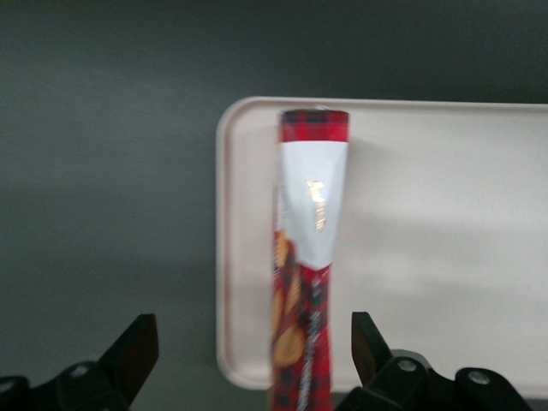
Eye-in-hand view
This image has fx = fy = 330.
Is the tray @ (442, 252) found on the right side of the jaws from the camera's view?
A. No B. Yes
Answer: B
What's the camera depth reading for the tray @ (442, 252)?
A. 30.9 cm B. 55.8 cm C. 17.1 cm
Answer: A
